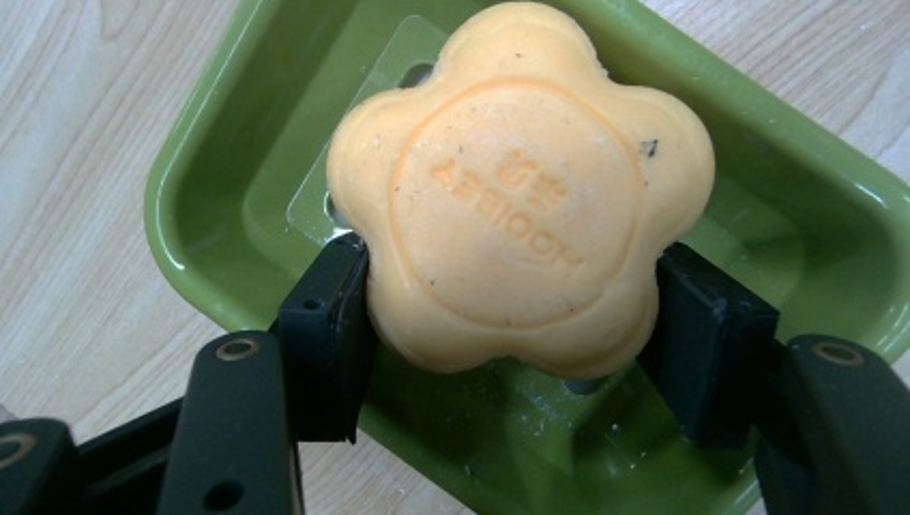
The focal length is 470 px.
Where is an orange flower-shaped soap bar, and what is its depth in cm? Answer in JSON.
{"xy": [522, 170], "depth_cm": 5.8}
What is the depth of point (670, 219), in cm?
6.3
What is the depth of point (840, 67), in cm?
10.2
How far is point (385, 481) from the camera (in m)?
0.133
